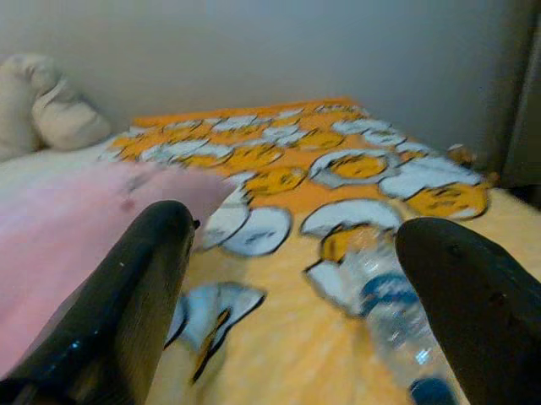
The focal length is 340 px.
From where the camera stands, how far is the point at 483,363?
70 mm

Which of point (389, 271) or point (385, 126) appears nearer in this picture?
point (389, 271)

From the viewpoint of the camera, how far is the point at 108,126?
118.4cm

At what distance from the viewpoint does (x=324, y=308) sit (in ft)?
1.132

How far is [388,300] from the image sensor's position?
28.2 cm

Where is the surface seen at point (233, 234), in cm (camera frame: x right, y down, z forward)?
(-5.0, 4.8, 50.2)

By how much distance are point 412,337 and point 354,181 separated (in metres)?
0.388

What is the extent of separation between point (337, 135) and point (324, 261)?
0.534 meters

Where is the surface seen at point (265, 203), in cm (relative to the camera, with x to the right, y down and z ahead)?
(-0.5, 0.3, 58.3)

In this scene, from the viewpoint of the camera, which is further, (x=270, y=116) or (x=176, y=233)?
(x=270, y=116)

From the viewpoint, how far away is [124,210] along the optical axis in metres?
0.286

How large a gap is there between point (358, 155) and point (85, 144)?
0.863m

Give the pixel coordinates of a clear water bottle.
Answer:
[385, 325]

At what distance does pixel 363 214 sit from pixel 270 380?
28.5 cm

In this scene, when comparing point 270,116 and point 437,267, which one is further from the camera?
point 270,116

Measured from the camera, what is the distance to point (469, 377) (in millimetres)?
76

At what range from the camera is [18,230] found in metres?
0.248

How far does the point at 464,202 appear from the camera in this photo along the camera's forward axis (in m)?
0.497
